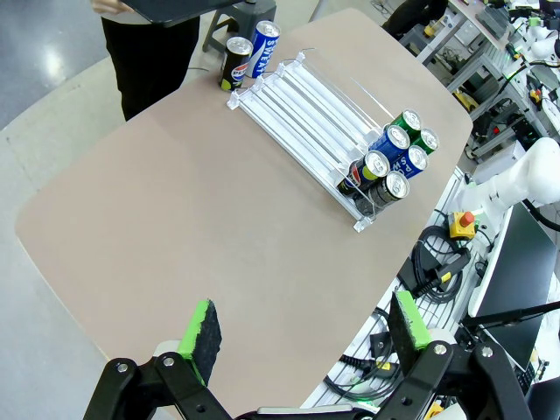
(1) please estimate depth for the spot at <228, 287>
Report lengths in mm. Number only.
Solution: 517
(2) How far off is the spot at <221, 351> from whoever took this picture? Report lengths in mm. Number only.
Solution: 478
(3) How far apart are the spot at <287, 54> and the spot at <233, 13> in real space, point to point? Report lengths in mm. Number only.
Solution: 1069
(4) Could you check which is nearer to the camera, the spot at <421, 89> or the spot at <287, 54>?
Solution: spot at <287, 54>
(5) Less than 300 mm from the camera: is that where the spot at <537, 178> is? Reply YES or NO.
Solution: NO
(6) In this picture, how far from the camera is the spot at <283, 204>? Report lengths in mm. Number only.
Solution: 596
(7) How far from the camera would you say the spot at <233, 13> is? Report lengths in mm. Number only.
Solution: 1491
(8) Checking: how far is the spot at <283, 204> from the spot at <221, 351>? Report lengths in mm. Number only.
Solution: 287
